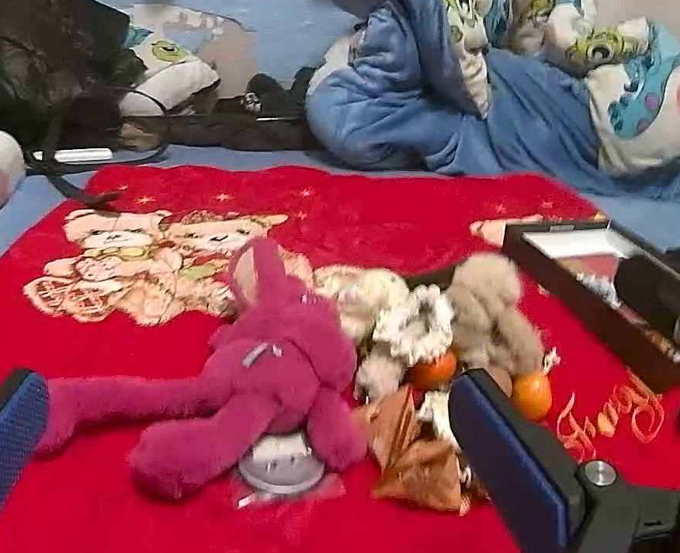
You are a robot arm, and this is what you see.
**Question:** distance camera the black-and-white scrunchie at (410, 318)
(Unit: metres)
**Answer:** 0.367 m

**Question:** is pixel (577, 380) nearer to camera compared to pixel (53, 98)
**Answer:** Yes

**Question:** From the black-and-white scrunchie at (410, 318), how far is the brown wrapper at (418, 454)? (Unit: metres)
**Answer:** 0.130 m

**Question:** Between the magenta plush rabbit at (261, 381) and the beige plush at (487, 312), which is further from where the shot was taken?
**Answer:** The beige plush

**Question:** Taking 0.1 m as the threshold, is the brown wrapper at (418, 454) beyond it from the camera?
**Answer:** Yes

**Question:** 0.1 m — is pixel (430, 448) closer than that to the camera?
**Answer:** No

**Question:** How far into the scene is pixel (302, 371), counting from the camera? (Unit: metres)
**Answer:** 0.275 m

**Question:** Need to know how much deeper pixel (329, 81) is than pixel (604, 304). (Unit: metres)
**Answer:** 0.558 m

